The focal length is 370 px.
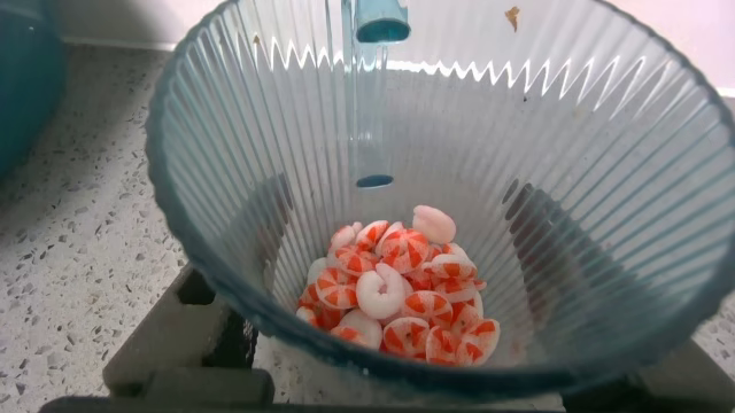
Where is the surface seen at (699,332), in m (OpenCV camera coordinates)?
(0.129, 0.047, 0.142)

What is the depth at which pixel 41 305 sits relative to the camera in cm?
13.9

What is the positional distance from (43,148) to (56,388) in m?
0.12

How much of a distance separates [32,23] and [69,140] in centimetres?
5.5

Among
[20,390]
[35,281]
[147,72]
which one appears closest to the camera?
[20,390]

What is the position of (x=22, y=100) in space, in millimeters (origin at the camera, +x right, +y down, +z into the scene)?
(-157, -51, 169)

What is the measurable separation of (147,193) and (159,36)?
0.12m

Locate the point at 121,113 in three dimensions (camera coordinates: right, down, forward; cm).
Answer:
(-13.1, -5.2, 19.8)

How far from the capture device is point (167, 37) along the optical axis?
9.09 inches

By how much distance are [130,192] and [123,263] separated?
1.45 inches

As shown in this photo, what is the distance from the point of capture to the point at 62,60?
19.2 centimetres

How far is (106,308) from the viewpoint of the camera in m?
0.14

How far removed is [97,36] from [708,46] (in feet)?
1.18

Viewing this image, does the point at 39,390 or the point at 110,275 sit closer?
the point at 39,390

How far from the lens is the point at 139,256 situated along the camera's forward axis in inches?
5.97

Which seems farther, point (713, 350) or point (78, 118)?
point (78, 118)

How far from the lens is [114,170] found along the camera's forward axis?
0.18 metres

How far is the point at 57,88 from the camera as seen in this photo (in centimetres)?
19.3

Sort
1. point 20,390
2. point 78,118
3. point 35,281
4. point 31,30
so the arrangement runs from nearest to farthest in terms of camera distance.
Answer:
point 20,390, point 35,281, point 31,30, point 78,118

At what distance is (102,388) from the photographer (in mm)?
124

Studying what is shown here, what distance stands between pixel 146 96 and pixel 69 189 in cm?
6.7

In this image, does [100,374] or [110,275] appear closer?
[100,374]

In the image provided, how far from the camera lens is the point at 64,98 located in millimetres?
203
